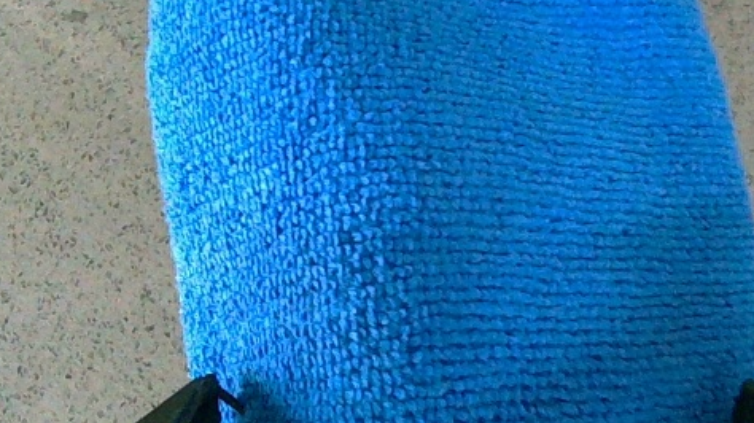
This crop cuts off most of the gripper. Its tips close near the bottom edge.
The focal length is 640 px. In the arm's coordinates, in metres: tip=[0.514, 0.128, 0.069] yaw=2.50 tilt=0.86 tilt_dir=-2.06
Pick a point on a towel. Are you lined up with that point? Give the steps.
Towel: pixel (460, 277)
Where the gripper would land if it went straight down: (466, 404)
Gap right in the picture: about 0.000 m
Gap up in the picture: about 0.016 m
Picture right, in the arm's axes = (cos(yaw), sin(yaw)) = (cos(2.50), sin(2.50)) = (-0.801, 0.598)
Picture up, in the arm's axes = (-sin(yaw), cos(yaw)) = (-0.598, -0.801)
Move = gap right * picture right + gap up * picture up = 0.000 * (-0.801, 0.598) + 0.016 * (-0.598, -0.801) = (-0.010, -0.013) m
Goal = tip + move = (0.514, 0.128) + (-0.010, -0.013) = (0.504, 0.115) m
Length of the move = sqrt((-0.010)^2 + (-0.013)^2) = 0.016 m
Lined up (within 0.02 m)? 0.016 < 0.02, so yes
